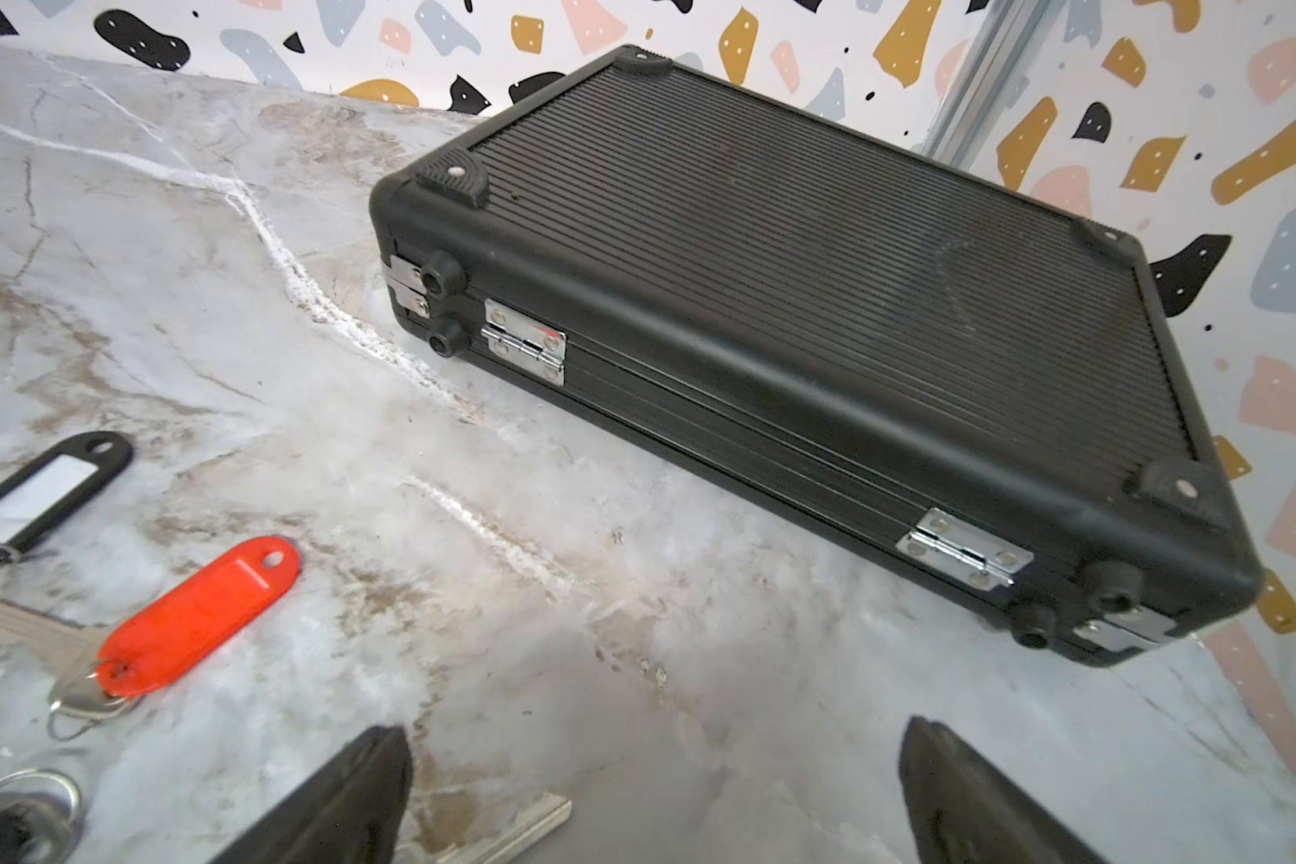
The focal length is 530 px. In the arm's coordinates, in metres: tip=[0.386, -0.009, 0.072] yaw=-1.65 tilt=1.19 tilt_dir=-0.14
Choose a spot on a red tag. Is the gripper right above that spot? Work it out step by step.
Red tag: at (201, 611)
Going straight down, the gripper lands at: (627, 811)
Error right in the image ≈ -0.122 m
Error up in the image ≈ 0.040 m
Image right, in the arm's axes = (cos(yaw), sin(yaw)) = (cos(-1.65), sin(-1.65)) = (-0.079, -0.997)
Image up, in the arm's axes = (-sin(yaw), cos(yaw)) = (0.997, -0.079)
Move = error right × image right + error up × image up = -0.122 × (-0.079, -0.997) + 0.040 × (0.997, -0.079) = (0.050, 0.118) m
Target = tip + move = (0.386, -0.009) + (0.050, 0.118) = (0.436, 0.109) m
Distance to move = √(0.050² + 0.118²) = 0.128 m
Lined up (within 0.02 m)? 0.128 ≥ 0.02, so no
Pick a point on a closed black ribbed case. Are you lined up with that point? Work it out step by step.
Closed black ribbed case: at (811, 310)
Going straight down, the gripper lands at: (627, 811)
Error right in the image ≈ 0.050 m
Error up in the image ≈ 0.126 m
Image right, in the arm's axes = (cos(yaw), sin(yaw)) = (cos(-1.65), sin(-1.65)) = (-0.079, -0.997)
Image up, in the arm's axes = (-sin(yaw), cos(yaw)) = (0.997, -0.079)
Move = error right × image right + error up × image up = 0.050 × (-0.079, -0.997) + 0.126 × (0.997, -0.079) = (0.122, -0.060) m
Target = tip + move = (0.386, -0.009) + (0.122, -0.060) = (0.508, -0.069) m
Distance to move = √(0.122² + (-0.060)²) = 0.136 m
Lined up (within 0.02 m)? 0.136 ≥ 0.02, so no
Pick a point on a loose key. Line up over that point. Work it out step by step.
Loose key: at (481, 853)
Going straight down, the gripper lands at: (627, 811)
Error right in the image ≈ -0.035 m
Error up in the image ≈ -0.010 m
Image right, in the arm's axes = (cos(yaw), sin(yaw)) = (cos(-1.65), sin(-1.65)) = (-0.079, -0.997)
Image up, in the arm's axes = (-sin(yaw), cos(yaw)) = (0.997, -0.079)
Move = error right × image right + error up × image up = -0.035 × (-0.079, -0.997) + (-0.010) × (0.997, -0.079) = (-0.007, 0.036) m
Target = tip + move = (0.386, -0.009) + (-0.007, 0.036) = (0.379, 0.027) m
Distance to move = √((-0.007)² + 0.036²) = 0.037 m
Lined up already (within 0.02 m)? 0.037 ≥ 0.02, so no
